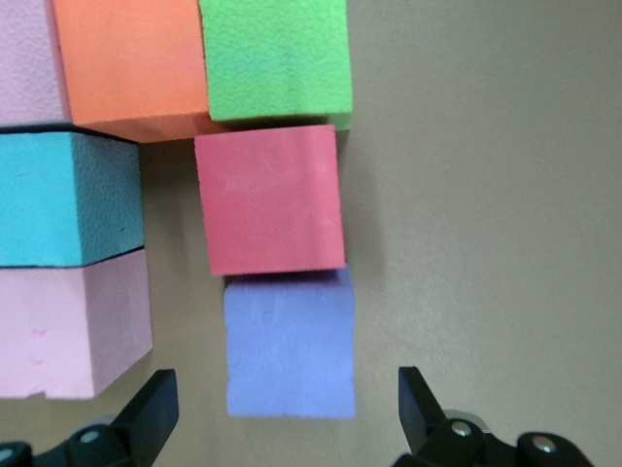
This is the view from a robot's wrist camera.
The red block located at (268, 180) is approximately 2.2in in width.
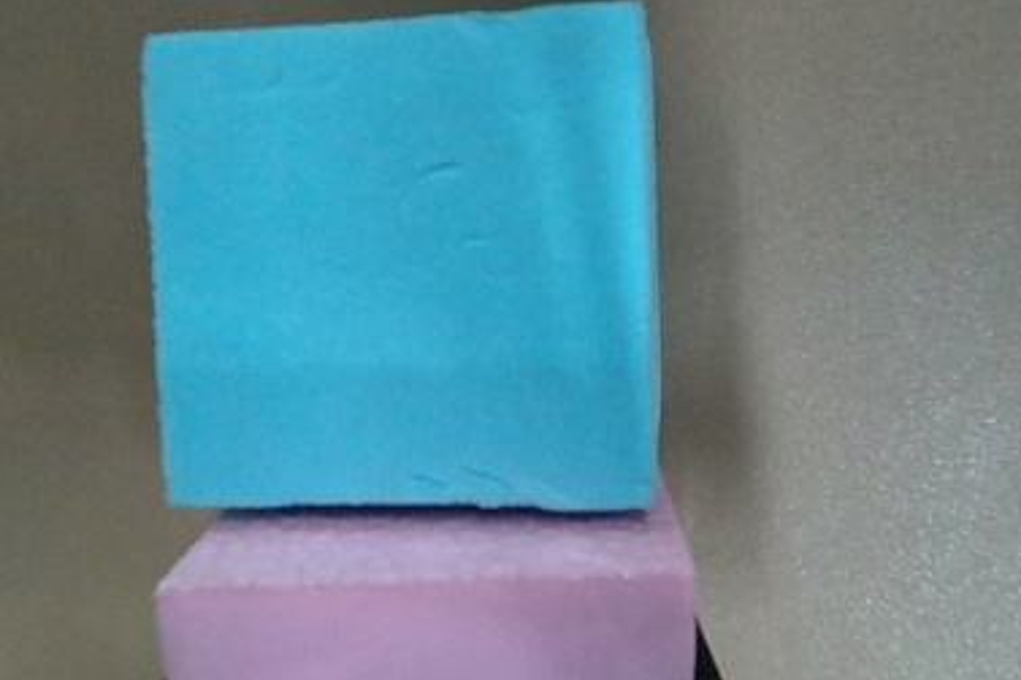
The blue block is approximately 2.3in in width.
